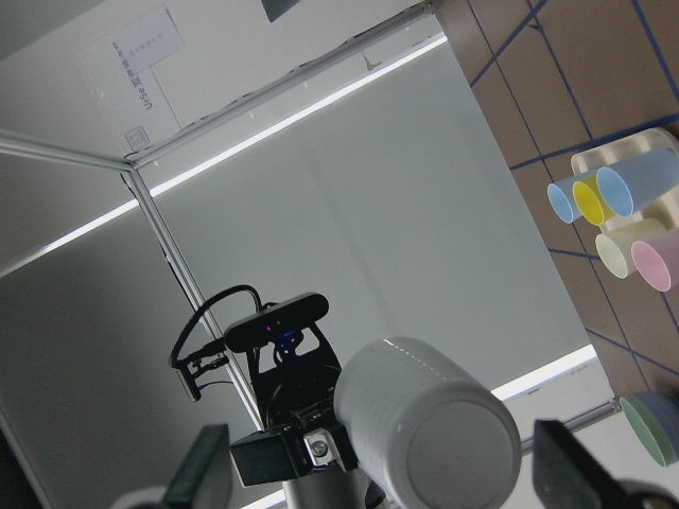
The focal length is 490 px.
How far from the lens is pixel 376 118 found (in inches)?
91.63

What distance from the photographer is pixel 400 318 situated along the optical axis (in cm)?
241.5

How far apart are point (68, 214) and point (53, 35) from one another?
0.927 metres

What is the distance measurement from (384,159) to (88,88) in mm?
1549

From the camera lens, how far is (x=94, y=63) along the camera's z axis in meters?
2.493

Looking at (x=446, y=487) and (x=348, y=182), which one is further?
(x=348, y=182)

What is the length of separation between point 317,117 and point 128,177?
1.190 m

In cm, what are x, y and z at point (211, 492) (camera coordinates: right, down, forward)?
(-3.3, 6.1, 12.5)

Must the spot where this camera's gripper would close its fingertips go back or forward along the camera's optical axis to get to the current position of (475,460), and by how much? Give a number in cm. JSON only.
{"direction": "forward", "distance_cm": 8.4}

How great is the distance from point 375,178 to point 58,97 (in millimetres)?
1672

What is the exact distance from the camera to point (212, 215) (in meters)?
2.419

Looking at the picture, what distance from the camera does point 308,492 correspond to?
45.4 cm

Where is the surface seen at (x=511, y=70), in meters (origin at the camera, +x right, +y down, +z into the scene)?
(0.343, -0.372, 0.995)

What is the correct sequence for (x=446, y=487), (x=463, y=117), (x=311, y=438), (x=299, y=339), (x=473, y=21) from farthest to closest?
(x=463, y=117) > (x=473, y=21) > (x=299, y=339) > (x=311, y=438) > (x=446, y=487)

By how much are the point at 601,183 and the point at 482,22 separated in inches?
19.97

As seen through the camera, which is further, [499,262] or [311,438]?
[499,262]

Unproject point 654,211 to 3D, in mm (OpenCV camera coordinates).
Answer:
(478, -66, 752)

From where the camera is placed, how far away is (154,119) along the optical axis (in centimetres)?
251.0

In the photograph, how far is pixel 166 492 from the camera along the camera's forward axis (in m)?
0.113

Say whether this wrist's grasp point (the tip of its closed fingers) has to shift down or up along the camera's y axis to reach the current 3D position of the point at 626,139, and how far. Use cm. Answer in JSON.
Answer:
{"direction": "up", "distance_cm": 22.7}

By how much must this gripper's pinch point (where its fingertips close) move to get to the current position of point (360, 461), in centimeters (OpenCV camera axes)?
(-0.2, 5.5, 10.7)

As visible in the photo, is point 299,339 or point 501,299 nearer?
point 299,339

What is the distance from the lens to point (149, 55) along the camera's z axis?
2.479 m

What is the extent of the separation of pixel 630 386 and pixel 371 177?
4.788 feet

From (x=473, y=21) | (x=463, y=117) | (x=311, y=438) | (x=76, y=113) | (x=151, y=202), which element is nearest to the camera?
(x=311, y=438)

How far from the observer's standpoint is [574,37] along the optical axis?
0.735m

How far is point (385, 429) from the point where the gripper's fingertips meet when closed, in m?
0.092
